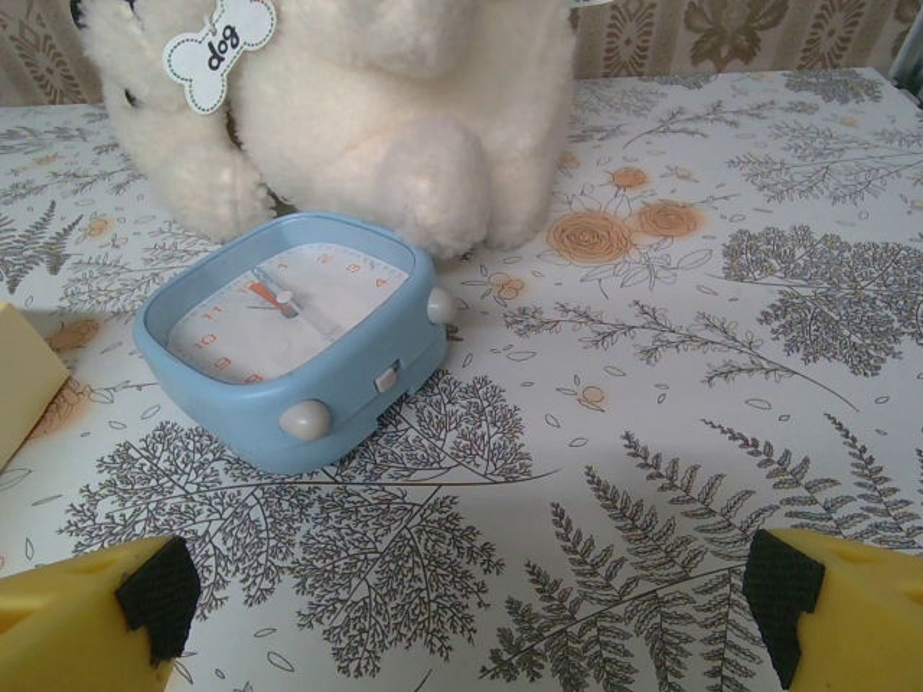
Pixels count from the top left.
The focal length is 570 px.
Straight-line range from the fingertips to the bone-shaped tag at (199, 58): 9 inches.
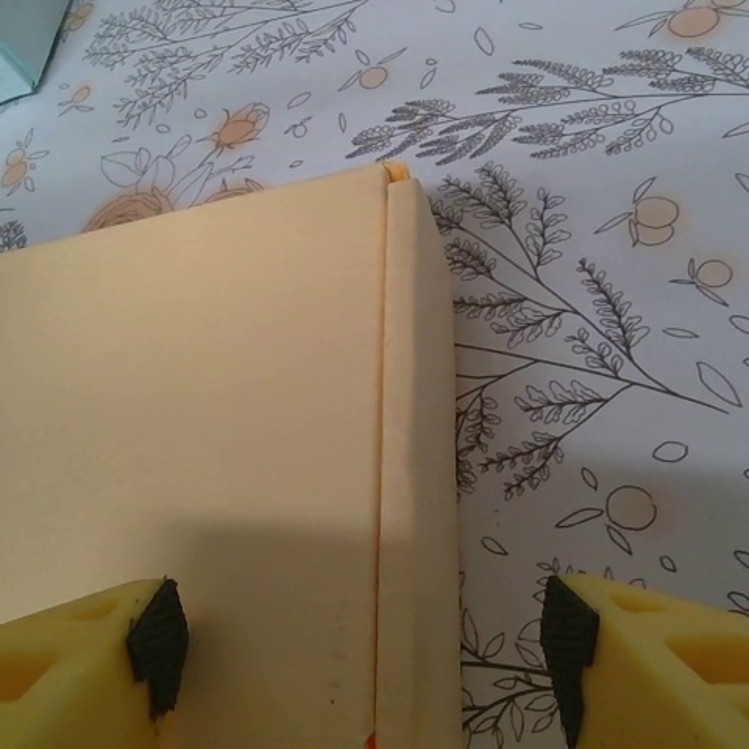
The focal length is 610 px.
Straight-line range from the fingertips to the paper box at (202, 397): 2 inches.
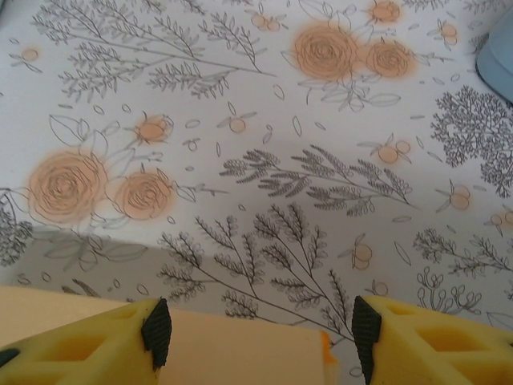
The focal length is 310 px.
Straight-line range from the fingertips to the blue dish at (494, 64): 8 inches.
